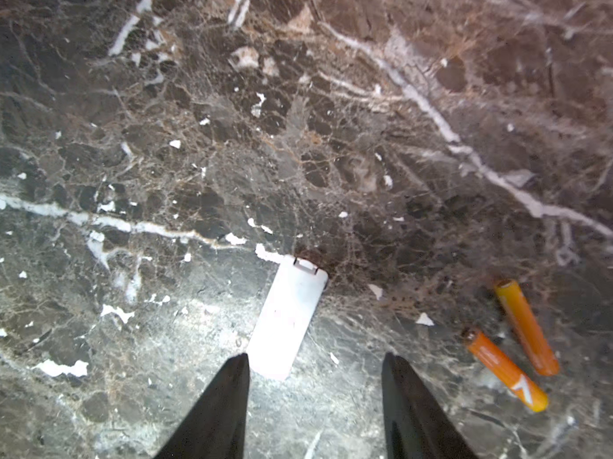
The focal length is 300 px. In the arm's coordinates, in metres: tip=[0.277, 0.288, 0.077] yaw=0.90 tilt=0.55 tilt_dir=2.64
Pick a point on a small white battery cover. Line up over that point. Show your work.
Small white battery cover: at (286, 318)
Where the gripper would land: (322, 313)
Offset right in the image ≈ -0.019 m
Offset up in the image ≈ -0.001 m
Image right, in the arm's axes = (cos(yaw), sin(yaw)) = (cos(0.90), sin(0.90)) = (0.622, 0.783)
Image up, in the arm's axes = (-sin(yaw), cos(yaw)) = (-0.783, 0.622)
Move = offset right × image right + offset up × image up = -0.019 × (0.622, 0.783) + (-0.001) × (-0.783, 0.622) = (-0.011, -0.015) m
Goal = tip + move = (0.277, 0.288) + (-0.011, -0.015) = (0.266, 0.273) m
Length of the move = √((-0.011)² + (-0.015)²) = 0.019 m
Lined up to begin with (within 0.02 m)? 0.019 < 0.02, so yes
